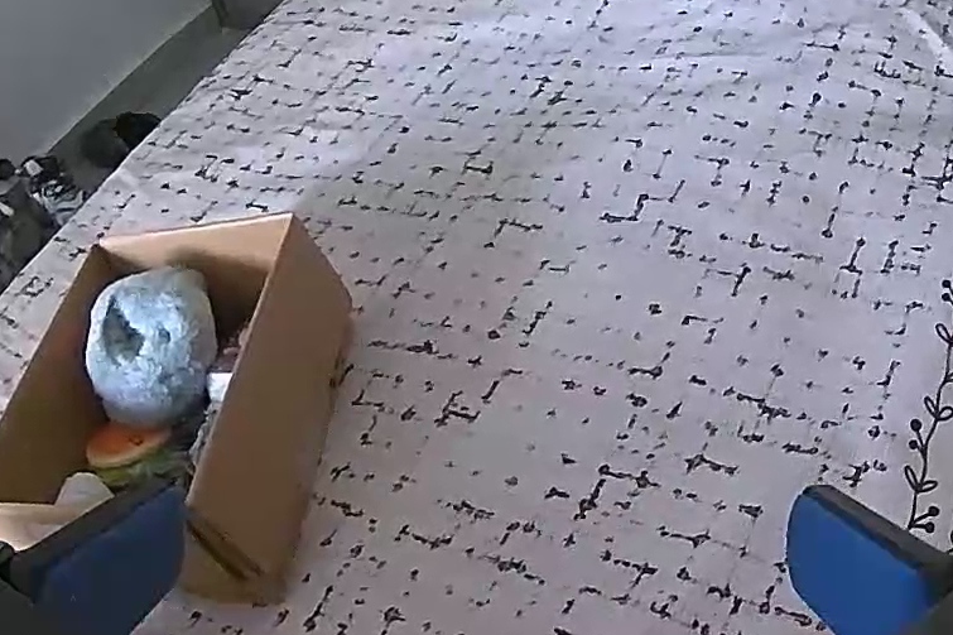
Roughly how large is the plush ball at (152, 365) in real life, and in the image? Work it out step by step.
Actual span ~ 8.9 cm
Edges: (142, 272), (159, 426)
Apparent span = sqrt((159 - 142)**2 + (426 - 272)**2) = 155 px
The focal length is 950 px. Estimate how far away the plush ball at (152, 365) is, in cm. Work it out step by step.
Distance = focal length * actual span / apparent span = 950 * 8.9 / 155 = 54.5 cm
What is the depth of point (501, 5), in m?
0.835
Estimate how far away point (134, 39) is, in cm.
187.5
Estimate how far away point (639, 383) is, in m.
0.487
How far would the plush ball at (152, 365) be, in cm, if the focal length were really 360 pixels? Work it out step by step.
Distance = focal length * actual span / apparent span = 360 * 8.9 / 155 = 20.7 cm
